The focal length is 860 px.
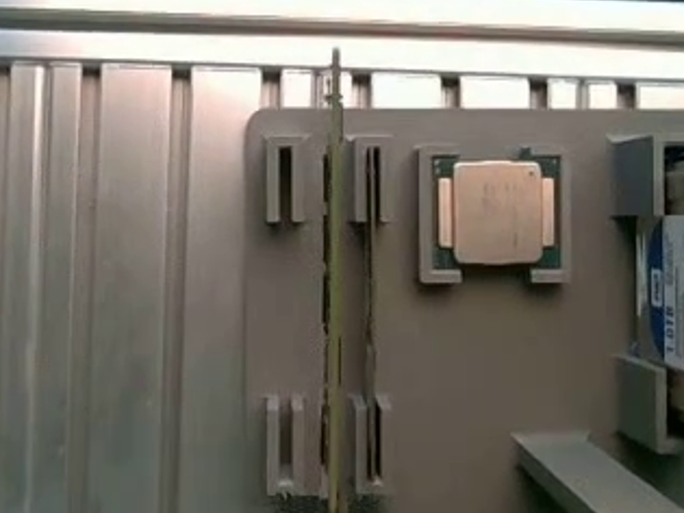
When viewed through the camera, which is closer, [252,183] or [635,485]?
[635,485]

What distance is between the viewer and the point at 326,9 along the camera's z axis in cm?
37.5

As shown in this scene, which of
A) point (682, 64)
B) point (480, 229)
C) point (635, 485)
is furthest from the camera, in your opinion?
point (682, 64)

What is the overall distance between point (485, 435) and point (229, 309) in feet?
0.405

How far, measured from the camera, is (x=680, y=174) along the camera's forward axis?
334mm

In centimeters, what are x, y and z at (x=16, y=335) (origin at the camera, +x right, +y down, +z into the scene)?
(-14.2, 3.5, 36.9)

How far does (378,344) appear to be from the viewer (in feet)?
1.225

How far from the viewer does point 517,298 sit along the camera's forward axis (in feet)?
1.242

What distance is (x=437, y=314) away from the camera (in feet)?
1.231

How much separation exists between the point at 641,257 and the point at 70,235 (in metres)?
0.245

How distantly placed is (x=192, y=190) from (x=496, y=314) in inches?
5.62

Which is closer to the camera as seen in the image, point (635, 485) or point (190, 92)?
point (635, 485)

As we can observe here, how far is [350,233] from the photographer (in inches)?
14.57

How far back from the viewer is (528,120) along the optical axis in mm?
378

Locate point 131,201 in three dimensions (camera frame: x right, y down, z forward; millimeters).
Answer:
(-93, -24, 372)

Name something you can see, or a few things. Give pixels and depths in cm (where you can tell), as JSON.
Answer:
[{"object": "grey holder plate", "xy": [467, 398], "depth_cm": 37.8}, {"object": "ram", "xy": [339, 288]}, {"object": "square silver processor", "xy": [496, 209], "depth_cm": 36.2}]

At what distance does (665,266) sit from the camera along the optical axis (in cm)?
34.7

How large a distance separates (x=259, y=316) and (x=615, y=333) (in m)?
0.155
